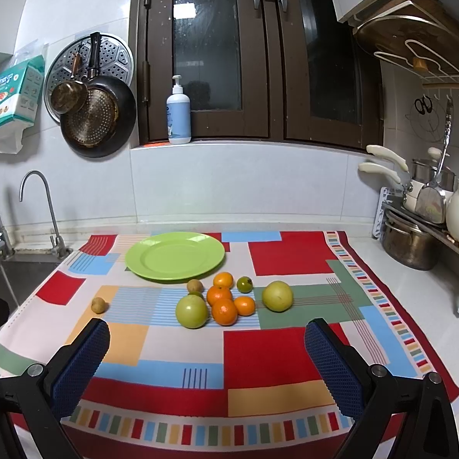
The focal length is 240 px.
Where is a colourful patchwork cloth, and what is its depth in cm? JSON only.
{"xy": [281, 353], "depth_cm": 28.5}
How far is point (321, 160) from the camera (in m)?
0.543
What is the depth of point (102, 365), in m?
0.268
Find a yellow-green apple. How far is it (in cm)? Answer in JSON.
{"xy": [277, 296], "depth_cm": 34.6}
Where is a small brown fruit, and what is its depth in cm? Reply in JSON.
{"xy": [194, 285], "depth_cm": 40.2}
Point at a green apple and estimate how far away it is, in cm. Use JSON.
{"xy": [191, 311], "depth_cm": 32.5}
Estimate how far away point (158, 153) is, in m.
0.555
